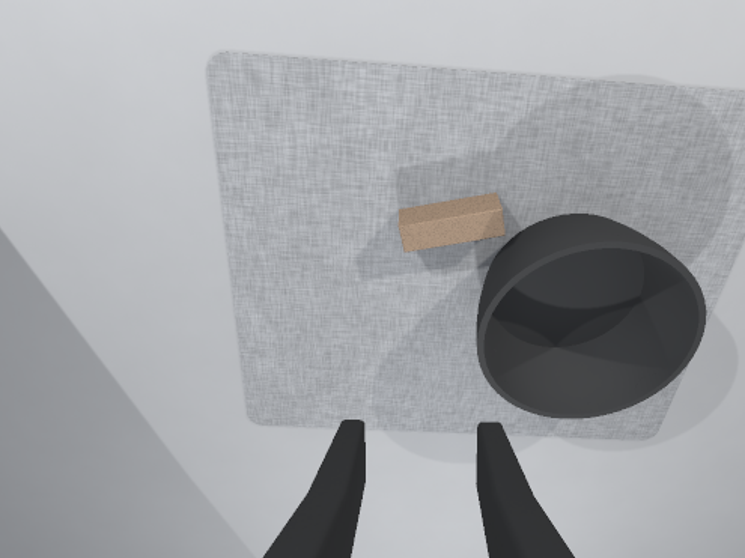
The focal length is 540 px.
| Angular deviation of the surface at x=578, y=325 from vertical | 90° |
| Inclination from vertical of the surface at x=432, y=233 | 90° |
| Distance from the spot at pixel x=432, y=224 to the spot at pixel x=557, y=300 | 13.9 centimeters |
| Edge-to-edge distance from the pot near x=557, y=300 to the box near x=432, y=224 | 1.2 centimeters |
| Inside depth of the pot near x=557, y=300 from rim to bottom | 6.5 centimeters |
